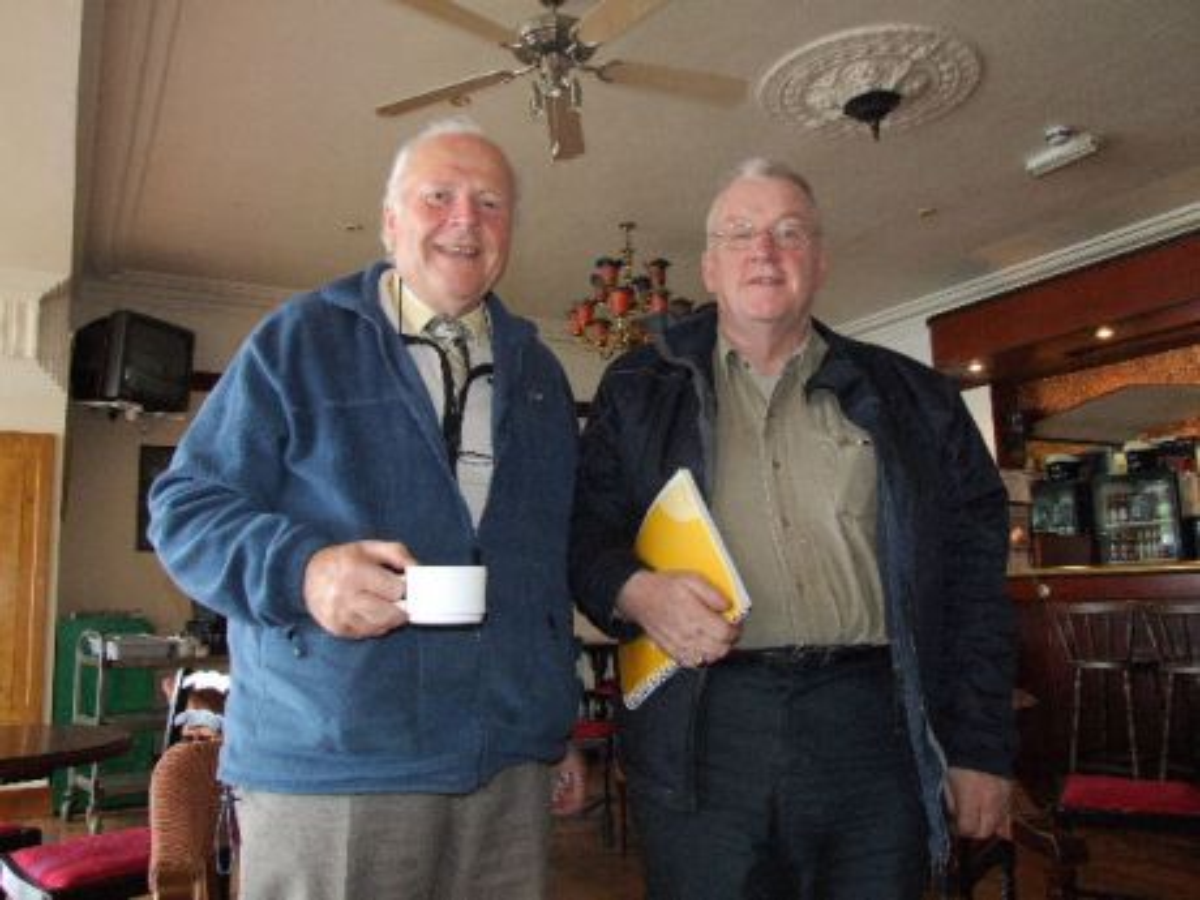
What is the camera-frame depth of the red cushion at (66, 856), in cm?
235.7
